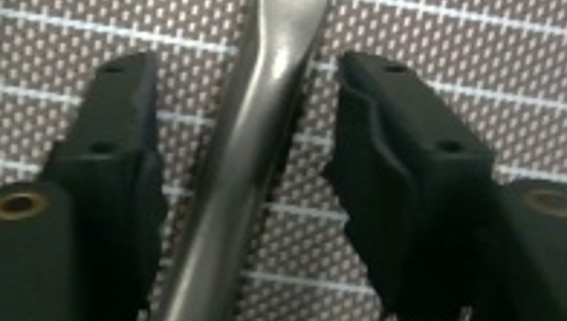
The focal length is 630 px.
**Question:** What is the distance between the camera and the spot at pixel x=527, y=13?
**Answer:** Roughly 11.9 cm.

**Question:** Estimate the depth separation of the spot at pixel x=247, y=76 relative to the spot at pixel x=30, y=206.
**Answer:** Roughly 4.0 cm.

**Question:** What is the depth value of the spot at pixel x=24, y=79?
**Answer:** Roughly 10.5 cm.

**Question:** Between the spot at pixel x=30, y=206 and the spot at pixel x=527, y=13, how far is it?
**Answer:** Roughly 9.4 cm.

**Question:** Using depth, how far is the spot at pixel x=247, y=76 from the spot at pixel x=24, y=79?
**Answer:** Roughly 3.9 cm.

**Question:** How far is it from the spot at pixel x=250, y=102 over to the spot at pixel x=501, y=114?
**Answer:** Roughly 4.8 cm.

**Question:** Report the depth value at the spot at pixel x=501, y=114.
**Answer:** Roughly 12.3 cm.

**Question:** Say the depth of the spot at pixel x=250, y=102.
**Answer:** Roughly 11.2 cm.

